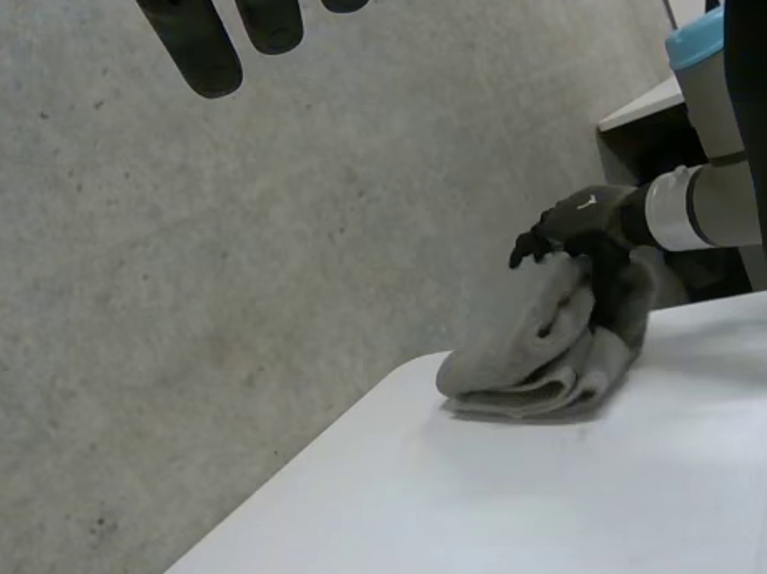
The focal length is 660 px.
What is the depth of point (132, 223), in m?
0.677
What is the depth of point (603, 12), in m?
1.953
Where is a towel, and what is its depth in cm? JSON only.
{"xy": [556, 361], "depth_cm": 56.9}
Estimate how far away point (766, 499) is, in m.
0.387
